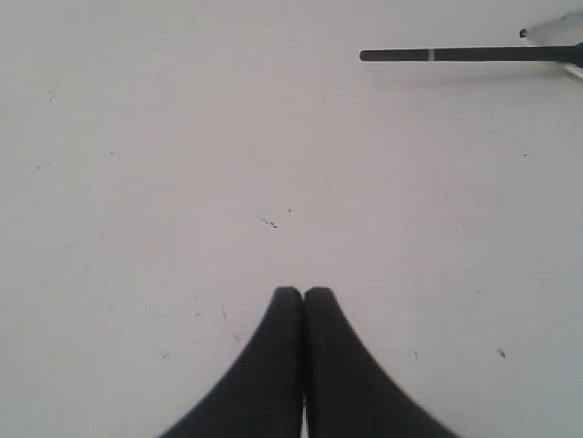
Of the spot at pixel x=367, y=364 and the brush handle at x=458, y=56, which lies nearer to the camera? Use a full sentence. Comparing the spot at pixel x=367, y=364 with the brush handle at x=458, y=56, the nearer to the camera is the spot at pixel x=367, y=364.
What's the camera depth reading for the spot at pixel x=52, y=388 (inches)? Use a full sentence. The scene depth at the spot at pixel x=52, y=388 is 10.4 in.
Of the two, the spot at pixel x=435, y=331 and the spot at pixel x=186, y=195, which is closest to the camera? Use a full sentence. For the spot at pixel x=435, y=331 versus the spot at pixel x=186, y=195, closer to the camera is the spot at pixel x=435, y=331.
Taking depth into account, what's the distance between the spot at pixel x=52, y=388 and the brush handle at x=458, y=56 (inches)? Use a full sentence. The brush handle at x=458, y=56 lies at a distance from the spot at pixel x=52, y=388 of about 14.1 in.
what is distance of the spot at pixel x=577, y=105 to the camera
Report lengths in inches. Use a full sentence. In this image, the depth of the spot at pixel x=577, y=105 is roughly 15.5 in.
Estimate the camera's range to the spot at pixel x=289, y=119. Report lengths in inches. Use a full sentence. Looking through the camera, the spot at pixel x=289, y=119 is about 16.2 in away.
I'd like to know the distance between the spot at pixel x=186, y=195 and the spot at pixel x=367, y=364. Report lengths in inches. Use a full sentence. The actual distance between the spot at pixel x=186, y=195 and the spot at pixel x=367, y=364 is close to 11.2 in.
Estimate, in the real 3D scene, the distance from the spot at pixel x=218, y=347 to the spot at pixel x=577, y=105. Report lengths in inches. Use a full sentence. The estimated distance from the spot at pixel x=577, y=105 to the spot at pixel x=218, y=347 is 12.5 in.
